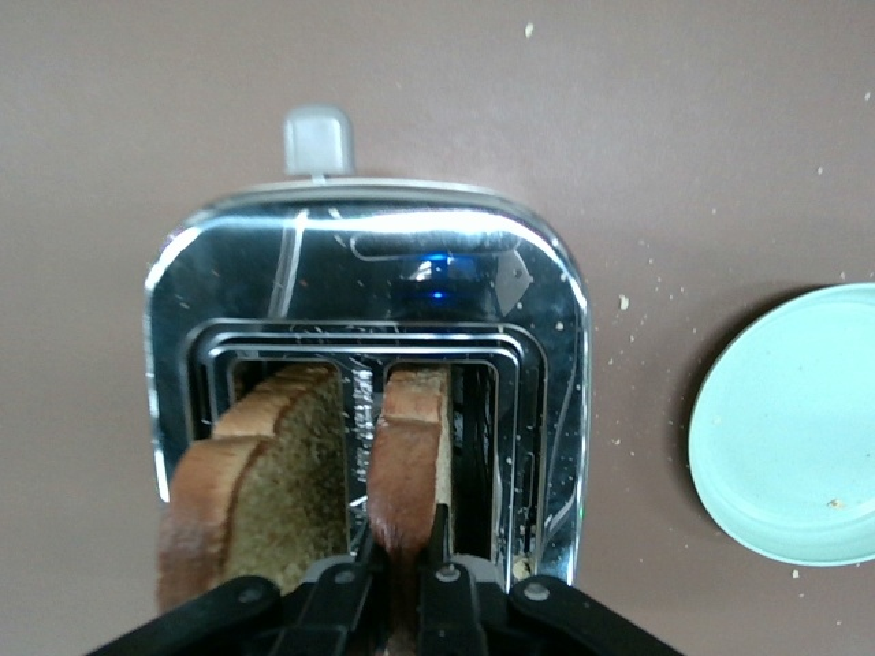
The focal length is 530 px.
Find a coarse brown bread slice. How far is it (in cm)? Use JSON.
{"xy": [412, 454], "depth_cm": 14.8}
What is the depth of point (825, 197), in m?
0.332
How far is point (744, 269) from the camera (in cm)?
34.3
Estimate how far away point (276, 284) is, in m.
0.165
